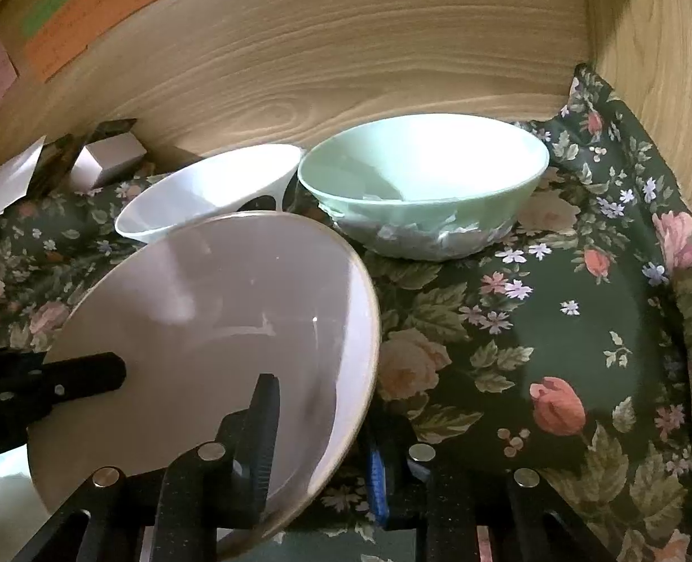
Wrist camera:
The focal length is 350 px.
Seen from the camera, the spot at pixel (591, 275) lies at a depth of 15.3 cm.
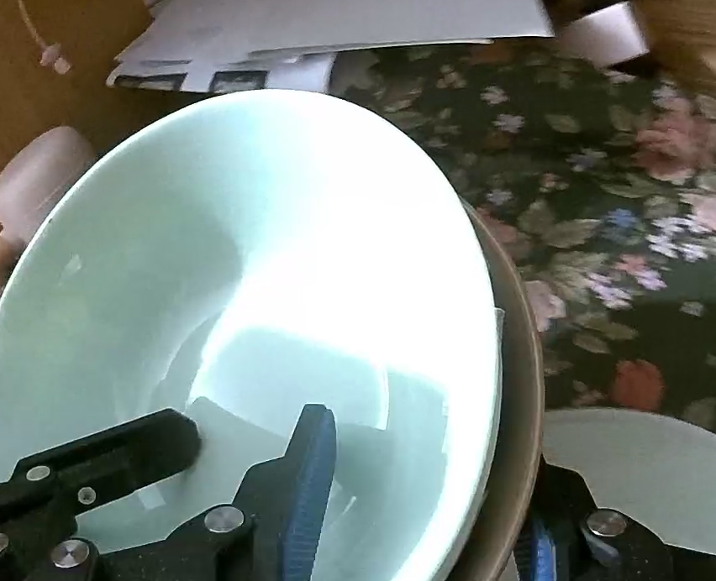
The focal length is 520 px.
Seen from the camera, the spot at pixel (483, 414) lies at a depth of 7.7 cm.
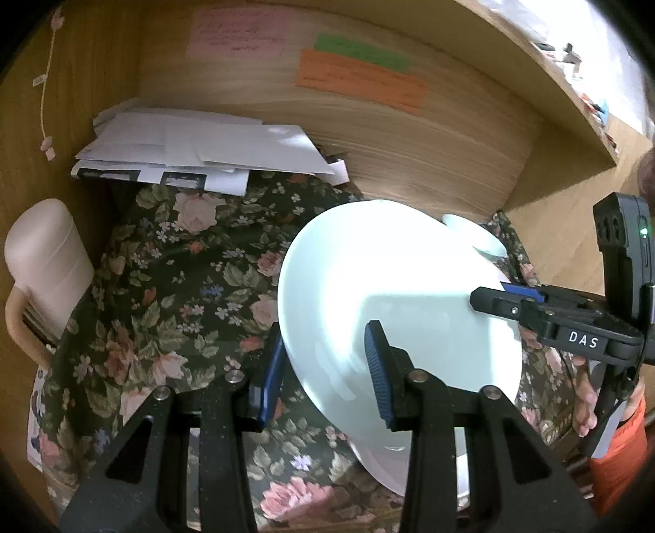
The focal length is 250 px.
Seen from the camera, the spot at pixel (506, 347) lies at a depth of 14.8 cm.
